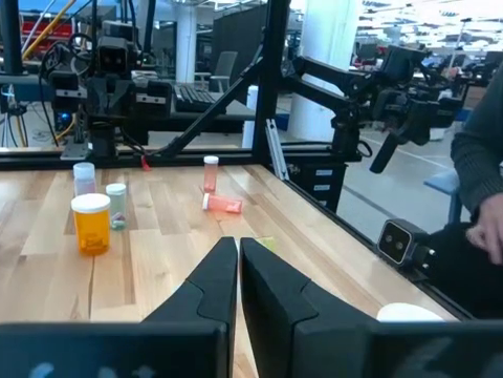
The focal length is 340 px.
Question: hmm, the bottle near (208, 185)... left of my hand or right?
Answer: left

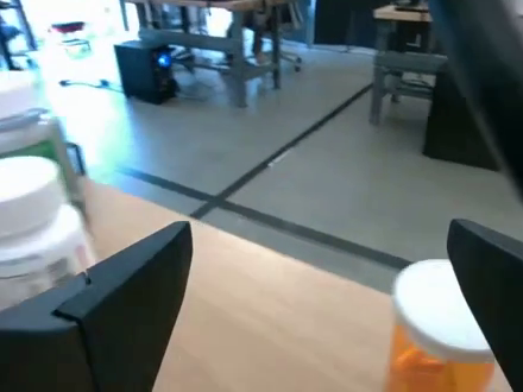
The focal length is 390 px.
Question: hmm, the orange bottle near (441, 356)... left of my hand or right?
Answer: right

